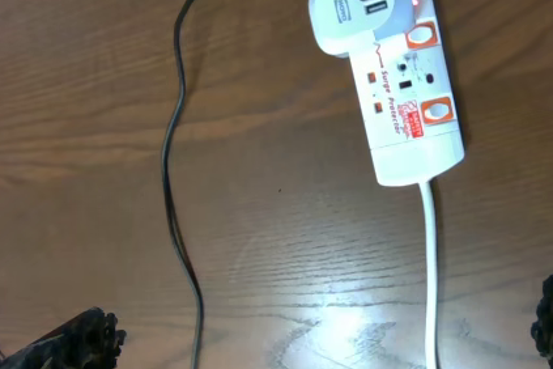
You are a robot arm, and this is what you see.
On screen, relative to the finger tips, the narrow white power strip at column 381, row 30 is higher.
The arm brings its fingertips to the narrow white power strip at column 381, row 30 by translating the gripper 2 inches to the right, 2 inches up and 9 inches forward.
